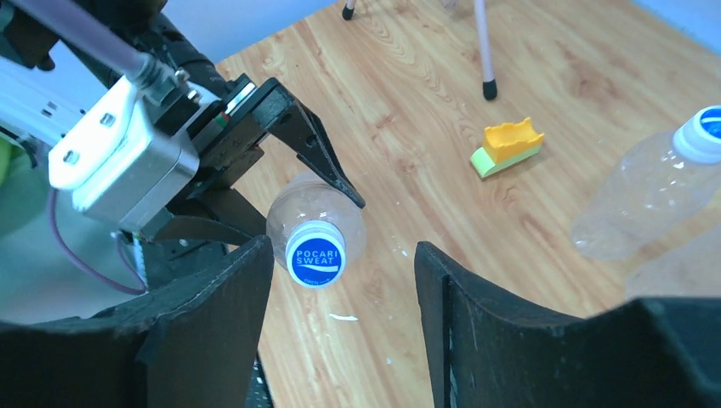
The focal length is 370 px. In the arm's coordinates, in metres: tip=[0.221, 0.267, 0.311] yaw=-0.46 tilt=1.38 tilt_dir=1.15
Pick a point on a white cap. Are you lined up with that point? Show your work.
White cap: at (316, 242)
Spot straight below the gripper: (406, 343)
Offset right in the image ≈ -0.018 m
Offset up in the image ≈ 0.012 m
Image right, in the arm's axes = (cos(yaw), sin(yaw)) = (cos(-0.46), sin(-0.46)) = (0.896, -0.444)
Image up, in the arm's axes = (-sin(yaw), cos(yaw)) = (0.444, 0.896)
Move = offset right × image right + offset up × image up = -0.018 × (0.896, -0.444) + 0.012 × (0.444, 0.896) = (-0.011, 0.019) m
New position = tip + move = (0.221, 0.267) + (-0.011, 0.019) = (0.210, 0.286) m
Distance to move = √((-0.011)² + 0.019²) = 0.022 m
Lined up (within 0.02 m)? 0.022 ≥ 0.02, so no
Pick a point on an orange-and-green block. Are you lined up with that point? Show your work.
Orange-and-green block: at (512, 139)
Spot straight below the gripper: (406, 343)
Offset right in the image ≈ 0.144 m
Offset up in the image ≈ 0.218 m
Image right, in the arm's axes = (cos(yaw), sin(yaw)) = (cos(-0.46), sin(-0.46)) = (0.896, -0.444)
Image up, in the arm's axes = (-sin(yaw), cos(yaw)) = (0.444, 0.896)
Move = offset right × image right + offset up × image up = 0.144 × (0.896, -0.444) + 0.218 × (0.444, 0.896) = (0.226, 0.131) m
New position = tip + move = (0.221, 0.267) + (0.226, 0.131) = (0.447, 0.398) m
Distance to move = √(0.226² + 0.131²) = 0.261 m
Lined up (within 0.02 m)? 0.261 ≥ 0.02, so no
